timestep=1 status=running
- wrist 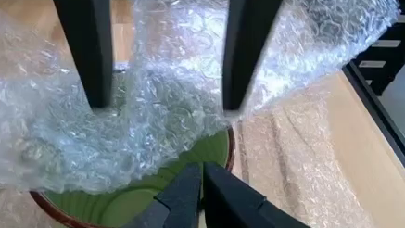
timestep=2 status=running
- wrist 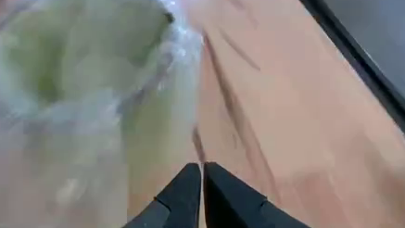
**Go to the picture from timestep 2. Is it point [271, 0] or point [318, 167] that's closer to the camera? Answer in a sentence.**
Of point [271, 0] and point [318, 167], the lower depth value goes to point [318, 167].

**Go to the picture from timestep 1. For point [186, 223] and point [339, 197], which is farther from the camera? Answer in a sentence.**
Between point [186, 223] and point [339, 197], the object deeper in the scene is point [339, 197].

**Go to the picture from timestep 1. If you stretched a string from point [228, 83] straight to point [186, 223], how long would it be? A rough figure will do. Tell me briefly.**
Straight-line distance, point [228, 83] to point [186, 223]: 5 centimeters.

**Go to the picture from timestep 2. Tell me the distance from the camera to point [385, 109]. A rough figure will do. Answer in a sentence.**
In camera coordinates, point [385, 109] has a depth of 24 centimeters.

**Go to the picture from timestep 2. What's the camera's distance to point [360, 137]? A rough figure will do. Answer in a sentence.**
The estimated depth of point [360, 137] from the camera is 23 centimeters.

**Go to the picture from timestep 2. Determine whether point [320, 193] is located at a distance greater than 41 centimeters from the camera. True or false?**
False

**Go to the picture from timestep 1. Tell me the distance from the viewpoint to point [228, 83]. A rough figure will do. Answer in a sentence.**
The camera is separated from point [228, 83] by 10 centimeters.

